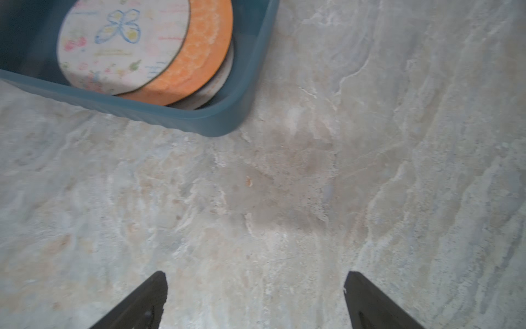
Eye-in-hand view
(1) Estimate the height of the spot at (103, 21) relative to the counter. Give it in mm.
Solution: 28
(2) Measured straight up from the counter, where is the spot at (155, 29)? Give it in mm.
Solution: 29
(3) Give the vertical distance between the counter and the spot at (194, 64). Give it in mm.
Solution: 28
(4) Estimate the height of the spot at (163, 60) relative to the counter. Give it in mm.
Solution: 32
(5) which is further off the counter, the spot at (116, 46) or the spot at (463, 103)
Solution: spot at (116, 46)
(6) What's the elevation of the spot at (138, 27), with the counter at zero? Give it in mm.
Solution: 29
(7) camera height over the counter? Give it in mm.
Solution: 206
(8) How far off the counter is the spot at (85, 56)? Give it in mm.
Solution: 28
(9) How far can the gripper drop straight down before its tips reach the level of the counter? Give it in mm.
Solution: 101
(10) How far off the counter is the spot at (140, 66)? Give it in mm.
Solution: 30
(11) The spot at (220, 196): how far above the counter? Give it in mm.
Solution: 0
